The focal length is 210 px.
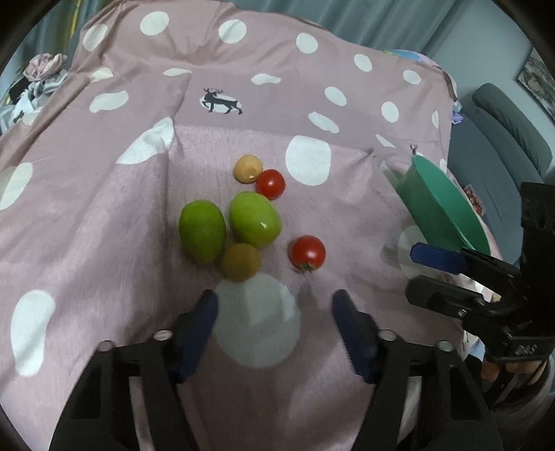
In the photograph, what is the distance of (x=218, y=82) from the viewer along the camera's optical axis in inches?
13.15

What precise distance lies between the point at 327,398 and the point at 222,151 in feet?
0.785

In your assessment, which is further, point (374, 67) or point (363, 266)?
point (374, 67)

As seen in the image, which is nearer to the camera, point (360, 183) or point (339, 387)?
point (339, 387)

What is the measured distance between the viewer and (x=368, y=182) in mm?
266

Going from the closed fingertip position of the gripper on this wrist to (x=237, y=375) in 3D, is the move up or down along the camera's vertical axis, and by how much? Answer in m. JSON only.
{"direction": "down", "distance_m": 0.052}

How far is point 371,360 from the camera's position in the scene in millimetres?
65

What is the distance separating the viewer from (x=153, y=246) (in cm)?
11.1

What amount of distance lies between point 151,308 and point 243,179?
14.5cm

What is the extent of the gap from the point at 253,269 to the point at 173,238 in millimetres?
61

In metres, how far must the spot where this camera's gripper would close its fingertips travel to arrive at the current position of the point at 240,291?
0.030

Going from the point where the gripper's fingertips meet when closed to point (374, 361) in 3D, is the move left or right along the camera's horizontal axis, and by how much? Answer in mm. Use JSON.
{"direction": "right", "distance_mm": 37}

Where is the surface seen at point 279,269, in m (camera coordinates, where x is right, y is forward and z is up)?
(0.003, 0.169, -0.026)

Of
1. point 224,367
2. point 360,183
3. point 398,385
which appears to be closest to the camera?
point 398,385

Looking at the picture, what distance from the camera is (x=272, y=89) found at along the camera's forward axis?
1.225 feet

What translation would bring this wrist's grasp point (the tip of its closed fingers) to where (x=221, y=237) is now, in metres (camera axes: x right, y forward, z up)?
(-0.037, 0.013, 0.034)

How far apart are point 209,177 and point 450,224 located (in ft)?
0.878

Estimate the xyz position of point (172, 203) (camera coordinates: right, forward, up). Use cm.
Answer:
(-8.2, 15.5, 2.6)

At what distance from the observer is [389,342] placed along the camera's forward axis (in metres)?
0.068

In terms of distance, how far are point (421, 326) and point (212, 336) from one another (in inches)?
7.88

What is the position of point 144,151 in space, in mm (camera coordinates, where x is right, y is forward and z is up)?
(-109, 143, 71)

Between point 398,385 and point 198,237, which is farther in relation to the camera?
point 198,237

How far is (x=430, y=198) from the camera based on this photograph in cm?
20.2

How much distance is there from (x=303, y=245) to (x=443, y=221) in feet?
0.584

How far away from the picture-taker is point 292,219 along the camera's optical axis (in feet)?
0.671

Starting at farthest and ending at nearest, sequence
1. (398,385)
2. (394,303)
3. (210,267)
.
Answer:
1. (394,303)
2. (210,267)
3. (398,385)

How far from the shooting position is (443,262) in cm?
14.4
